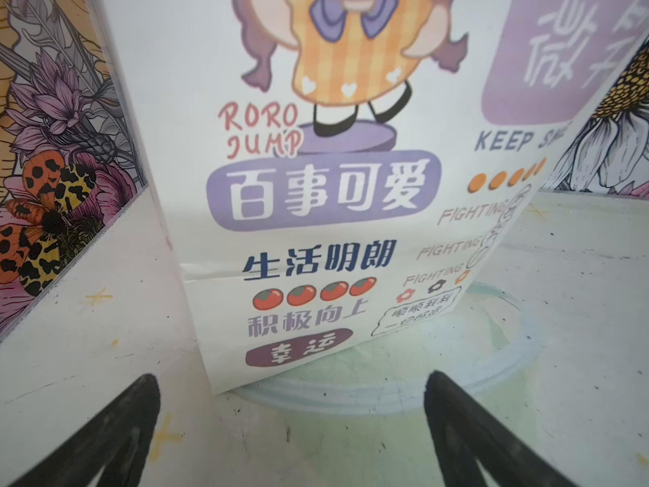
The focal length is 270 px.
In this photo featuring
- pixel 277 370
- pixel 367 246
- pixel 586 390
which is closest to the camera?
pixel 367 246

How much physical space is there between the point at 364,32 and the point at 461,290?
19.3 centimetres

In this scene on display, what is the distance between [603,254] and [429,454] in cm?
31.0

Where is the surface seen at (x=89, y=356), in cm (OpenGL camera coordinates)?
(-17.7, -8.0, -18.9)

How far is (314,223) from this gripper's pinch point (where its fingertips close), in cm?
5.9

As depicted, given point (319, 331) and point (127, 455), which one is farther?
point (319, 331)

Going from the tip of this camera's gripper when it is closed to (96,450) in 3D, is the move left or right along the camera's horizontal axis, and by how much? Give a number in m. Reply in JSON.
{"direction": "left", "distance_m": 0.044}

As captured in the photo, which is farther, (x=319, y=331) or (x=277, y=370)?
(x=277, y=370)

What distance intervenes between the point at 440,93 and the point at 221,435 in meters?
0.20

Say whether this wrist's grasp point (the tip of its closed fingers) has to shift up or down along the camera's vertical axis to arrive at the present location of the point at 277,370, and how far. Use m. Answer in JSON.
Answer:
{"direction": "down", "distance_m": 0.035}

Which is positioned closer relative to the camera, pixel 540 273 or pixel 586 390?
pixel 586 390

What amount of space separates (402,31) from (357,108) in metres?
0.02

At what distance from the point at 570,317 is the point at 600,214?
21.3cm

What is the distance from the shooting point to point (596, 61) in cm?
11.1

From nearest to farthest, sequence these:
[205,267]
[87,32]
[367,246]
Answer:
[205,267]
[367,246]
[87,32]

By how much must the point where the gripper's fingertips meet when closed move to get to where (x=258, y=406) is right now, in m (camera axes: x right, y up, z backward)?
(-0.033, -0.055, -0.089)

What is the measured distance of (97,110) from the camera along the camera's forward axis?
319 millimetres

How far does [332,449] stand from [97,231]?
1.249 feet

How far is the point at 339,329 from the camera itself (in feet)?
0.58

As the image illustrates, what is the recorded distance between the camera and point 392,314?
0.637 ft

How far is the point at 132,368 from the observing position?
18.8 cm

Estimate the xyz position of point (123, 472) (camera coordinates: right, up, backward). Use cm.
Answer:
(-5.8, -6.2, -7.5)

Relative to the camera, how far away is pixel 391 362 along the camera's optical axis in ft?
0.72

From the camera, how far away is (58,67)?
26.3 centimetres

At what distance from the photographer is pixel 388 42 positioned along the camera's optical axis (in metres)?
0.08

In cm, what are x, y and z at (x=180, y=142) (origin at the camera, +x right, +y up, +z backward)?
(-4.4, 2.9, -7.9)

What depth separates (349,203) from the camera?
113 mm
